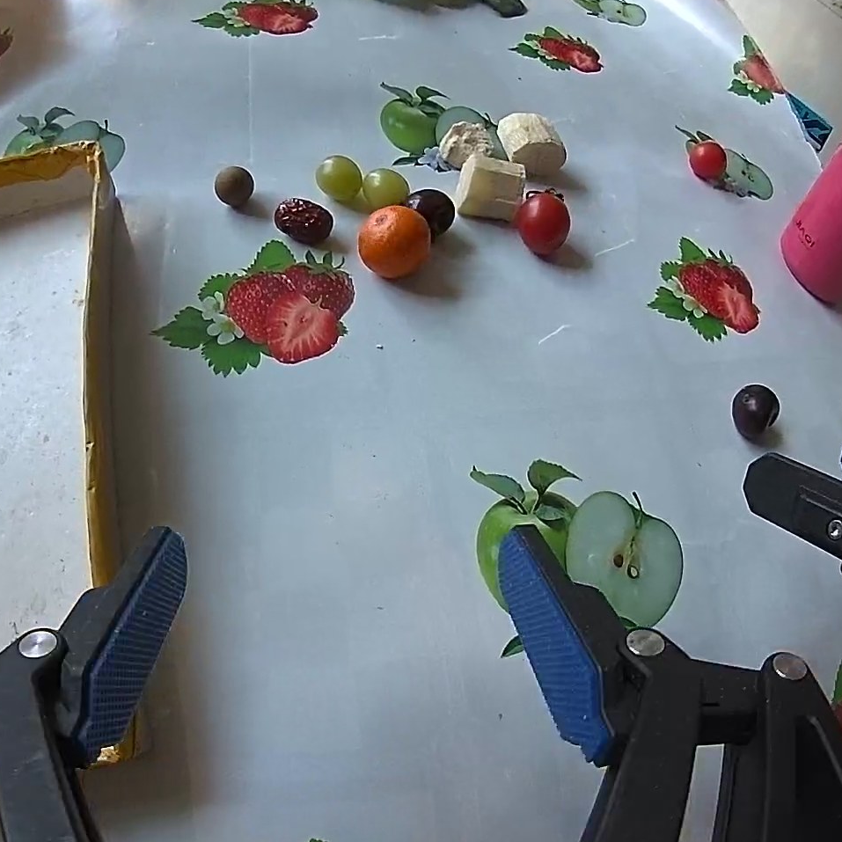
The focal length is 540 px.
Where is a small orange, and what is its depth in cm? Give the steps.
Position in the image: (394, 237)
Edges: (357, 241), (430, 241)
Size in pixels = 430 − 357 = 73 px
Physical size ≈ 3.4 cm
Depth = focal length × physical size ÷ size in pixels = 540 × 3.4 ÷ 73 = 25.2 cm
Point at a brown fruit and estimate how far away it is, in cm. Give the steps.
Position in the image: (302, 221)
Edges: (277, 207), (329, 233)
Size in pixels = √((329 − 277)² + (233 − 207)²) = 58 px
Physical size ≈ 2.9 cm
Depth = focal length × physical size ÷ size in pixels = 540 × 2.9 ÷ 58 = 27.0 cm
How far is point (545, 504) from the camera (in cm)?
20.3
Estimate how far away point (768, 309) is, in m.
0.260
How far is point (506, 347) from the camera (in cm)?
24.4
